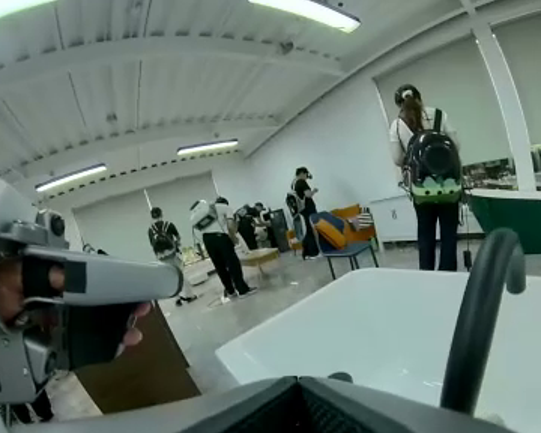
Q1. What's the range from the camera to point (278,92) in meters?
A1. About 3.57 m from the camera.

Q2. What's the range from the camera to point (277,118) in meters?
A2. About 4.47 m from the camera.

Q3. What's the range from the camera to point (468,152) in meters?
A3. About 2.21 m from the camera.

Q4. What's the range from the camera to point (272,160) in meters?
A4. About 5.24 m from the camera.

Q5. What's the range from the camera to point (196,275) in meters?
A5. About 4.50 m from the camera.

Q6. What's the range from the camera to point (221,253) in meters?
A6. About 2.95 m from the camera.

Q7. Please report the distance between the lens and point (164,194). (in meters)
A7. The camera is 4.80 m from point (164,194).

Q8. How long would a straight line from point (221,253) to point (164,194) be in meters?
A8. roughly 2.64 m

